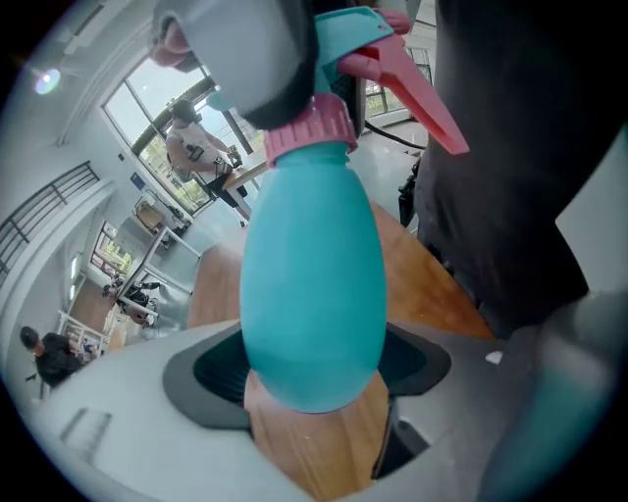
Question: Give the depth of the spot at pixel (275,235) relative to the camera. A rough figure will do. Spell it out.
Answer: Seven centimetres

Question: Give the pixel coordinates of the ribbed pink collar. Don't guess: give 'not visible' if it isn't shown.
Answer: (308,128)

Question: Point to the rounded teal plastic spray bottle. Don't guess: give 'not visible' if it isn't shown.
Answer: (315,285)

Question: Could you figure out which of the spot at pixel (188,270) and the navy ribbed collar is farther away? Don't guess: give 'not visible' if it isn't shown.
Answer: not visible

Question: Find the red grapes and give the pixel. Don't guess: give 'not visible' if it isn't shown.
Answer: not visible

